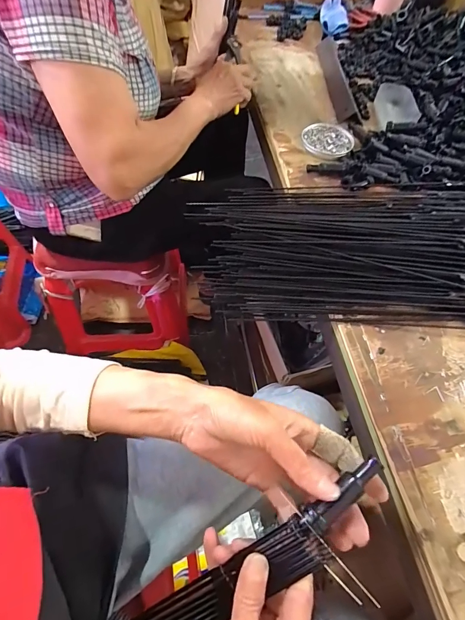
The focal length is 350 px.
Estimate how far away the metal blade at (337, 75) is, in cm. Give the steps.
Edges: (322, 39), (348, 120)
True size ≈ 18.0 cm
Size in pixels = √((348 - 322)² + (120 - 39)²) = 85 px
Depth = focal length × true size / size in pixels = 350 × 18.0 / 85 = 74.1 cm
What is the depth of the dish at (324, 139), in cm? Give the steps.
Edges: (301, 141), (354, 141)
True size ≈ 9.5 cm
Size in pixels = 354 - 301 = 53 px
Depth = focal length × true size / size in pixels = 350 × 9.5 / 53 = 62.7 cm
